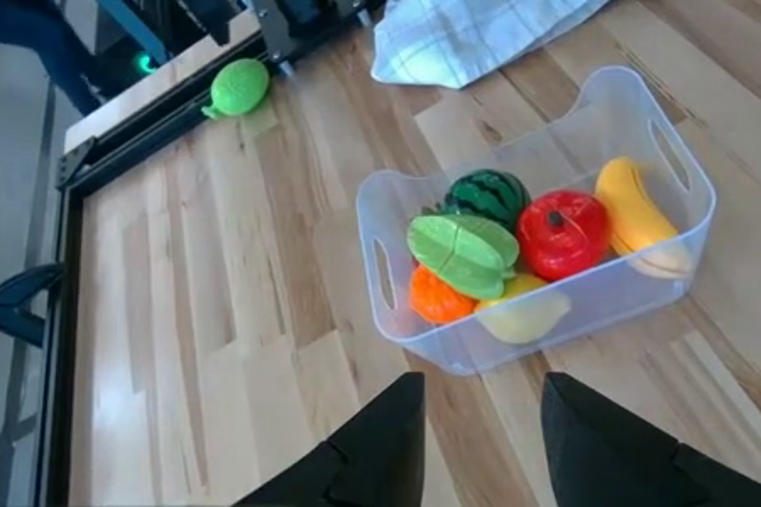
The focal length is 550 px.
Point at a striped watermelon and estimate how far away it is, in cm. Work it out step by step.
Pixel: (486, 193)
Edges: (451, 186), (526, 206)
Span in the image = √((526 − 451)² + (206 − 186)²) = 78 px
Real span ≈ 5.1 cm
Depth = focal length × real span / span in the image = 550 × 5.1 / 78 = 36.0 cm
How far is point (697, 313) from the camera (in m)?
0.33
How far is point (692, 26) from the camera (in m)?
0.43
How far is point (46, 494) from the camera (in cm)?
44.1
